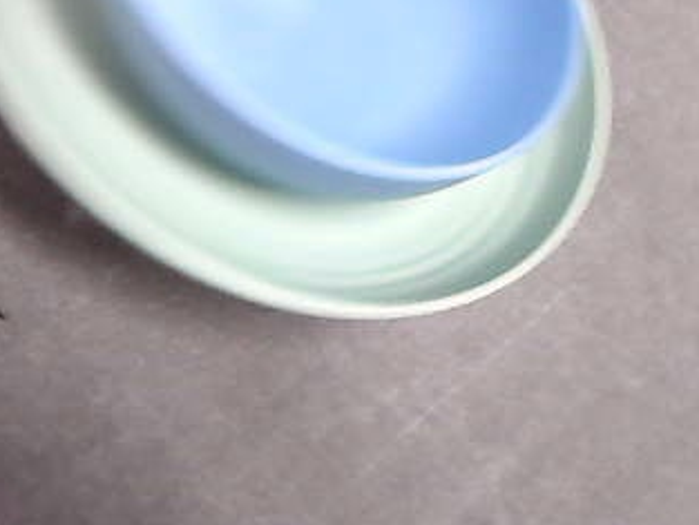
Estimate the depth separation of pixel 664,7 relative to pixel 635,298.
10.2 cm.
Depth of pixel 208,356 from the viewer?
33.3 cm.
How far into the scene is pixel 173,474, counting from the camera?
31.0 cm.
Find the distance between pixel 121,126 and the camera.
32.9 cm.
Depth reading at pixel 68,494?
29.8 cm.
